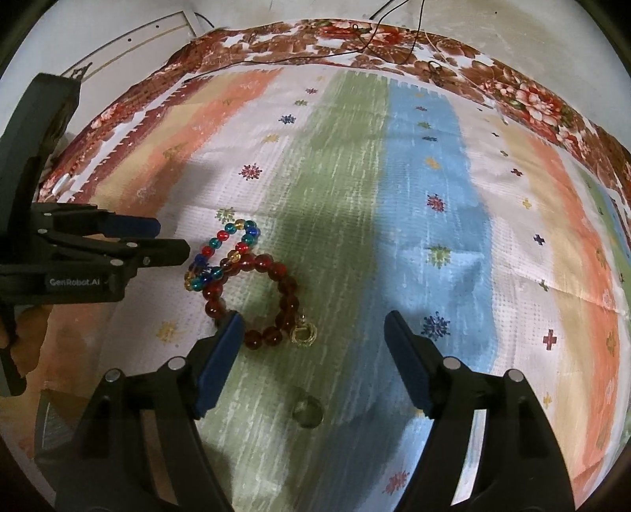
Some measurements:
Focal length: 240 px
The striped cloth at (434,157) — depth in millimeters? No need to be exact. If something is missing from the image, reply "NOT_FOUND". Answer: 250 mm
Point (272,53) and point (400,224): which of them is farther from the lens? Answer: point (272,53)
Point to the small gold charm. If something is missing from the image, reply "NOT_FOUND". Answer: (301,335)
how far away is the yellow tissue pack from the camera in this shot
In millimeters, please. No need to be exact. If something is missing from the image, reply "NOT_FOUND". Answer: NOT_FOUND
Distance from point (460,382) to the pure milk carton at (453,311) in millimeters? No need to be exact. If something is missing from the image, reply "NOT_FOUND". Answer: NOT_FOUND
